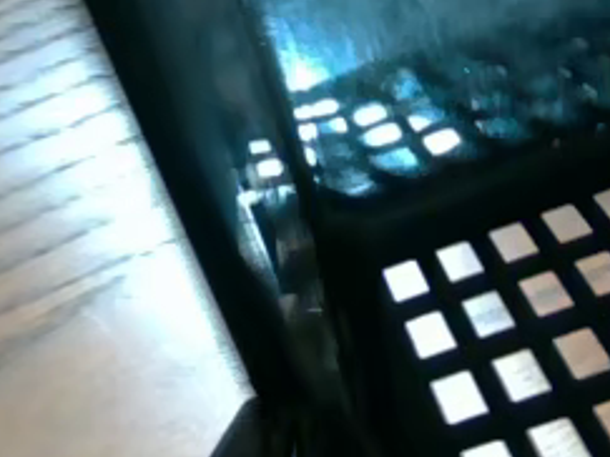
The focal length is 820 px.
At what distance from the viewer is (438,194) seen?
18.7cm

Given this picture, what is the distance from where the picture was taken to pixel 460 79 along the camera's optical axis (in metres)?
0.176

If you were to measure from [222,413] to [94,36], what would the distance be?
0.109 m

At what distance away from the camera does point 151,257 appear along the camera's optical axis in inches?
7.22

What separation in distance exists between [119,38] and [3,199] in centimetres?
4.2

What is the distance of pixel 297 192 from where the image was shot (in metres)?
0.177

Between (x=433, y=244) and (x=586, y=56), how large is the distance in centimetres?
5.4

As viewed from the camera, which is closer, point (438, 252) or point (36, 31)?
point (36, 31)

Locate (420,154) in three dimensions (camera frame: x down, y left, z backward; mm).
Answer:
(-17, -26, -183)

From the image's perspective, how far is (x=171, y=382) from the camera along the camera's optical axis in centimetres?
20.6

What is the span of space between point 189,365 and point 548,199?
0.094m

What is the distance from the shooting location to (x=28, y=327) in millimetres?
183

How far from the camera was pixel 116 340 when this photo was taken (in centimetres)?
19.3

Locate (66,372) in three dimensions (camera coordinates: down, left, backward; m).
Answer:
(0.033, 0.056, -0.194)

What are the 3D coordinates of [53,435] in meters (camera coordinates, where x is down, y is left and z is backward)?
(0.050, 0.062, -0.203)

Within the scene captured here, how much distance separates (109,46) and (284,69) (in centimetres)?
3.5

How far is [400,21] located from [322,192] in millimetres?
41

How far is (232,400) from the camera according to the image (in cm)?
21.6

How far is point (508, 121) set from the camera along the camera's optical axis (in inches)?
7.24

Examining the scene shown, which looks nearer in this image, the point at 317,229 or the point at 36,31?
the point at 36,31
